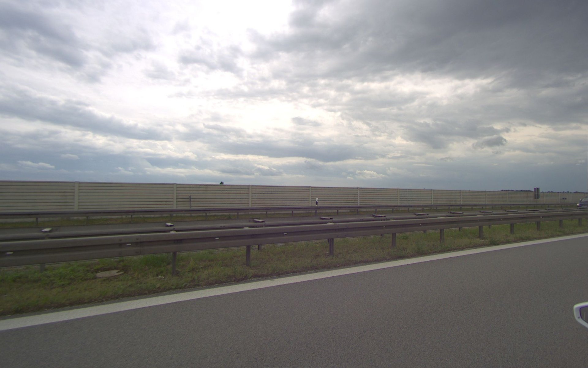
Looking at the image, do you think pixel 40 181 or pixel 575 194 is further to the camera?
pixel 575 194

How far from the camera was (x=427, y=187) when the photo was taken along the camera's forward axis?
3102 centimetres

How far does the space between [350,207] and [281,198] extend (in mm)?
6647

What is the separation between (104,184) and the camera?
17082mm

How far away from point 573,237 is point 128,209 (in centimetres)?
1891

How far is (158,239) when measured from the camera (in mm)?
4711

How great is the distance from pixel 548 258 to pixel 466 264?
2.26 m

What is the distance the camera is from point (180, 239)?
4.90 metres

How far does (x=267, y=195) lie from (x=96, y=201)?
10.4 metres

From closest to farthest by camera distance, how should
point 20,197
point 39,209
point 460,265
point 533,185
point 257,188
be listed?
1. point 460,265
2. point 39,209
3. point 20,197
4. point 257,188
5. point 533,185

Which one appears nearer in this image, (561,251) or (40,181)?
(561,251)

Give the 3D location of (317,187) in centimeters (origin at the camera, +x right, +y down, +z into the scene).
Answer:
(169, 9, 2412)

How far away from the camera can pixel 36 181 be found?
15632 millimetres

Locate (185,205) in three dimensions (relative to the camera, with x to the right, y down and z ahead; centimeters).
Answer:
(-708, 117, 1918)

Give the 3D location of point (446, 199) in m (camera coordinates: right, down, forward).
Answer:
(16.27, 1.40, 32.67)

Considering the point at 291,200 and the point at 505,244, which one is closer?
the point at 505,244

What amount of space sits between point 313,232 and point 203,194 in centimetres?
1502

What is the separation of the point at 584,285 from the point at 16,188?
70.6 feet

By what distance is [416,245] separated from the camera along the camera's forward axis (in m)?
7.24

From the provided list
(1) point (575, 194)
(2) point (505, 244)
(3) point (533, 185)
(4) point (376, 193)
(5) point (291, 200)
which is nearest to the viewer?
(2) point (505, 244)

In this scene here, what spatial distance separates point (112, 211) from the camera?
15.7m

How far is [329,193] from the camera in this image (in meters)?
24.7

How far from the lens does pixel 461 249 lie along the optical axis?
7403 mm
